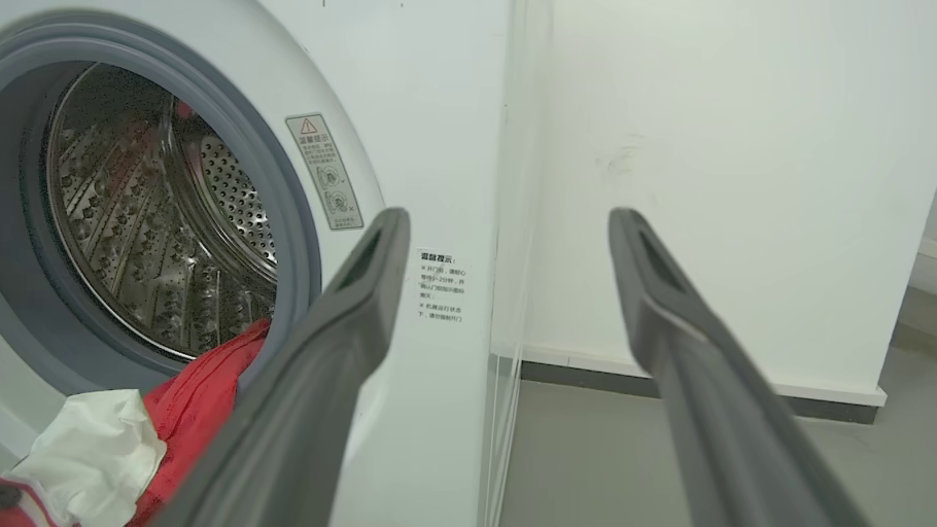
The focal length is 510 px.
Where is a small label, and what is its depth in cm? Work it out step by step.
Pixel: (319, 149)
Edges: (304, 115), (350, 228)
Size in the image = sqrt((350 - 304)**2 + (228 - 115)**2) = 122 px
Physical size ~ 8.2 cm
Distance = focal length * physical size / size in the image = 510 * 8.2 / 122 = 34.3 cm
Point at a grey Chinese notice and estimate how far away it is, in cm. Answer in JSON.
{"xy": [443, 275], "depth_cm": 33.1}
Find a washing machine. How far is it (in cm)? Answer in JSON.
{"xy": [200, 28], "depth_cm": 32.9}
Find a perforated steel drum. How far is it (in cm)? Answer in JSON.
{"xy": [159, 218], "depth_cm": 74.5}
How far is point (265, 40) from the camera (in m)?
0.323
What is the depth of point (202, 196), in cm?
81.4
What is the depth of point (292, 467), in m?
0.062
